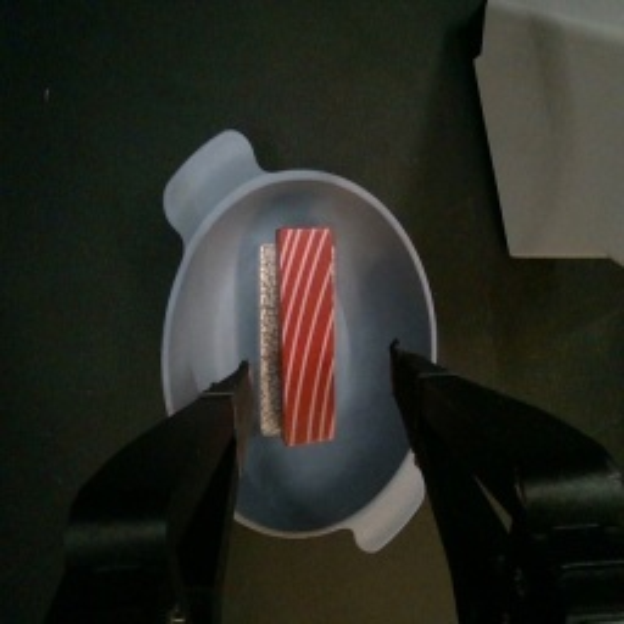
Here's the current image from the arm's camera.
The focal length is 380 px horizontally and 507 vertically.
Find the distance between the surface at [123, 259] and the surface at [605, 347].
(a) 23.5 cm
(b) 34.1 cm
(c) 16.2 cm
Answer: b
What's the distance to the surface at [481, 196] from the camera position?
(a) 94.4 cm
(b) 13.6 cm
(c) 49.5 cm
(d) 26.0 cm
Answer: d
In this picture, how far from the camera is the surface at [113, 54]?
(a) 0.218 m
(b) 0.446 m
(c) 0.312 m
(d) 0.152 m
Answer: a
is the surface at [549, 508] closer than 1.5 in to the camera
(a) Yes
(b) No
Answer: b
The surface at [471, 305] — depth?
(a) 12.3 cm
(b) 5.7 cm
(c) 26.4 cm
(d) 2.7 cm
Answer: c
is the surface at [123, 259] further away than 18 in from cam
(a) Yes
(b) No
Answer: b
